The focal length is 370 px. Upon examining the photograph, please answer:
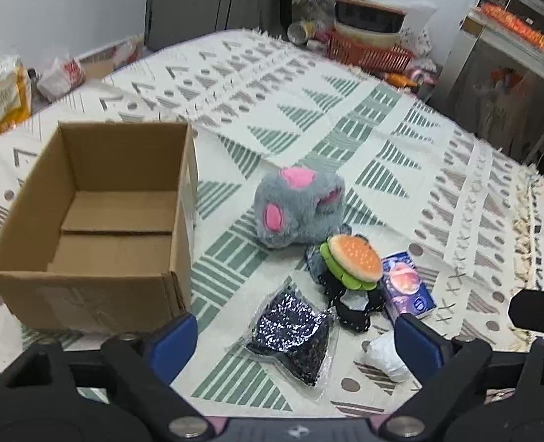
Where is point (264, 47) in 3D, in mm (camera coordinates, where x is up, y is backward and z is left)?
(373, -738, 21)

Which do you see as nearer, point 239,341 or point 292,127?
point 239,341

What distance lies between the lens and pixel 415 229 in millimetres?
443

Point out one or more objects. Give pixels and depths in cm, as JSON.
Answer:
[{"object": "grey plush", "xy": [297, 212], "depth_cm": 34.4}, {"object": "box", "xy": [103, 227], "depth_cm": 37.3}]

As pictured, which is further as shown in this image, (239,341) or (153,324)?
(239,341)

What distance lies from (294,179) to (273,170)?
0.107 metres

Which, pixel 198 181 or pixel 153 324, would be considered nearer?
pixel 153 324

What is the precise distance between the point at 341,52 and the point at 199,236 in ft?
1.919

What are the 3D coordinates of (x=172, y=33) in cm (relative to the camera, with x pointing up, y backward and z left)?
(89.0, -156.1, 48.3)

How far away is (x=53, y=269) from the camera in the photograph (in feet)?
1.082

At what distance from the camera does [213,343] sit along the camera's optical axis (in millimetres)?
305

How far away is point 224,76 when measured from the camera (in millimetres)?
632

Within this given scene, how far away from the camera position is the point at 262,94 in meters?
0.609

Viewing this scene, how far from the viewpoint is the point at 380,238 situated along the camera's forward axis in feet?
1.359

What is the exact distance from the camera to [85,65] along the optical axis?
4.454 feet

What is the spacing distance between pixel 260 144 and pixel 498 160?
465 millimetres

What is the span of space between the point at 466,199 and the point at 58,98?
1.430m

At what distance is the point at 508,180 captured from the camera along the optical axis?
58.0 centimetres
